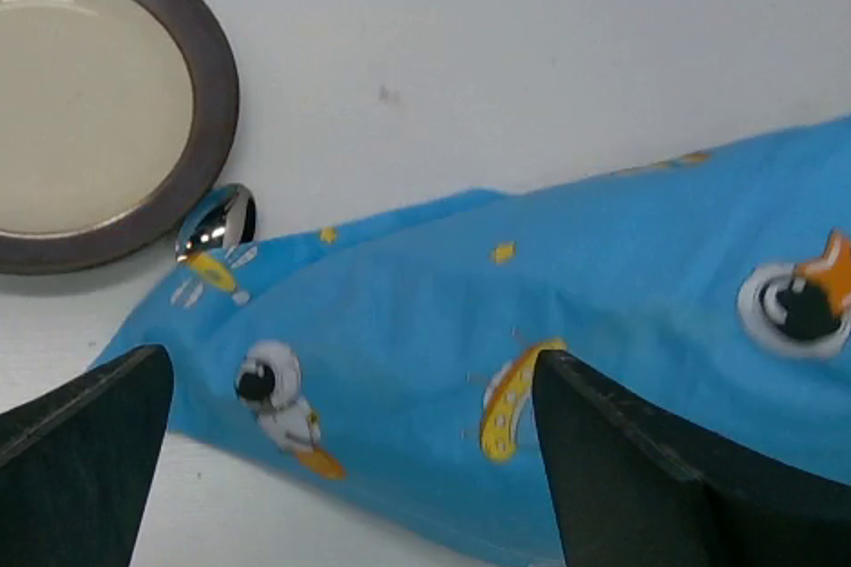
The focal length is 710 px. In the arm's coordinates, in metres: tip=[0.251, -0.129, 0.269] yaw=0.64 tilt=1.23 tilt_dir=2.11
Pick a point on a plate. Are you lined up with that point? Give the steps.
Plate: pixel (20, 87)
Going straight down, the gripper lands at: (242, 463)
Error right in the image ≈ -0.144 m
Error up in the image ≈ 0.212 m
Image right, in the arm's axes = (cos(yaw), sin(yaw)) = (cos(0.64), sin(0.64)) = (0.802, 0.597)
Image up, in the arm's axes = (-sin(yaw), cos(yaw)) = (-0.597, 0.802)
Move = error right · image right + error up · image up = -0.144 · (0.802, 0.597) + 0.212 · (-0.597, 0.802) = (-0.242, 0.084) m
Target = tip + move = (0.251, -0.129) + (-0.242, 0.084) = (0.009, -0.045) m
Distance to move = √((-0.242)² + 0.084²) = 0.256 m
Lined up (within 0.02 m)? 0.256 ≥ 0.02, so no
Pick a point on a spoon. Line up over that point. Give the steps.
Spoon: pixel (223, 223)
Going straight down, the gripper lands at: (242, 463)
Error right in the image ≈ -0.021 m
Error up in the image ≈ 0.129 m
Image right, in the arm's axes = (cos(yaw), sin(yaw)) = (cos(0.64), sin(0.64)) = (0.802, 0.597)
Image up, in the arm's axes = (-sin(yaw), cos(yaw)) = (-0.597, 0.802)
Move = error right · image right + error up · image up = -0.021 · (0.802, 0.597) + 0.129 · (-0.597, 0.802) = (-0.094, 0.091) m
Target = tip + move = (0.251, -0.129) + (-0.094, 0.091) = (0.157, -0.038) m
Distance to move = √((-0.094)² + 0.091²) = 0.131 m
Lined up before moving (within 0.02 m)? 0.131 ≥ 0.02, so no
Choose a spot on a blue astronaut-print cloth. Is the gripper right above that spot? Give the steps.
Blue astronaut-print cloth: pixel (395, 388)
Going straight down, the gripper lands at: (242, 463)
Error right in the image ≈ 0.058 m
Error up in the image ≈ 0.028 m
Image right, in the arm's axes = (cos(yaw), sin(yaw)) = (cos(0.64), sin(0.64)) = (0.802, 0.597)
Image up, in the arm's axes = (-sin(yaw), cos(yaw)) = (-0.597, 0.802)
Move = error right · image right + error up · image up = 0.058 · (0.802, 0.597) + 0.028 · (-0.597, 0.802) = (0.030, 0.057) m
Target = tip + move = (0.251, -0.129) + (0.030, 0.057) = (0.281, -0.072) m
Distance to move = √(0.030² + 0.057²) = 0.064 m
Lined up (within 0.02 m)? 0.064 ≥ 0.02, so no
